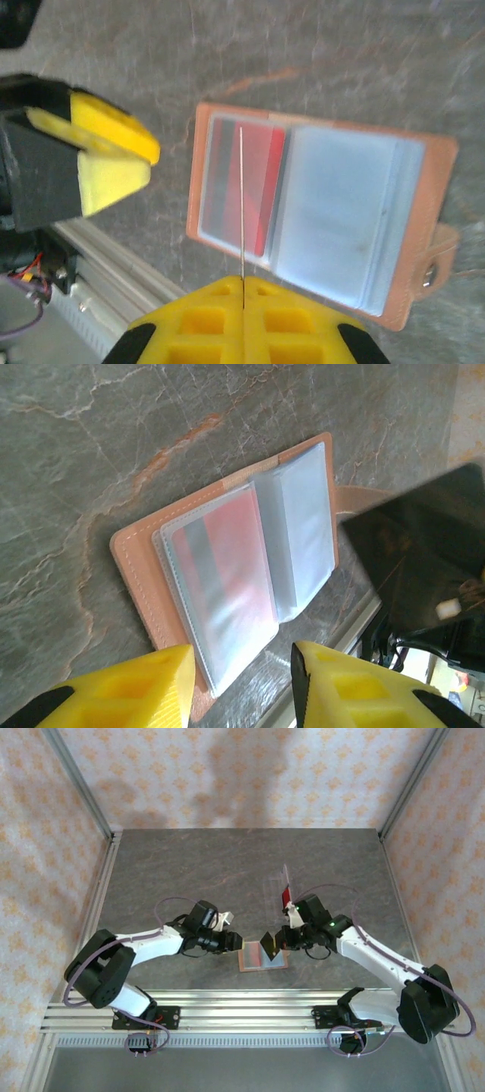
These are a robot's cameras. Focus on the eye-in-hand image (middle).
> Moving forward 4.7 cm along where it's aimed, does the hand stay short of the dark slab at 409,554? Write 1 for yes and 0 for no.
1
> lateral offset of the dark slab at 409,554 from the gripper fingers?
right 8.9 cm
